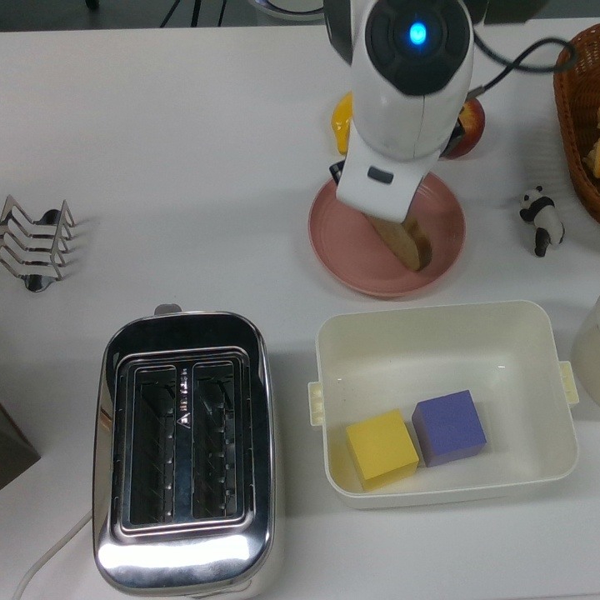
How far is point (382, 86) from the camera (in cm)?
49.3
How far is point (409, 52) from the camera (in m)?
0.481
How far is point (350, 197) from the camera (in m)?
0.628
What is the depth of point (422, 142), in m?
0.584
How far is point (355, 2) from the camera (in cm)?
51.6
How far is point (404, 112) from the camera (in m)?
0.511
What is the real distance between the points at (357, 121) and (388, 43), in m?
0.128
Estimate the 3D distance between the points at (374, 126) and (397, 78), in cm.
7.4
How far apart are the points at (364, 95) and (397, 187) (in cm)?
11.5
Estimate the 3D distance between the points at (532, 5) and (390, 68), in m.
0.145
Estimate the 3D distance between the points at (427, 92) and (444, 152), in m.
0.293
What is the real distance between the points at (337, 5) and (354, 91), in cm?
6.1
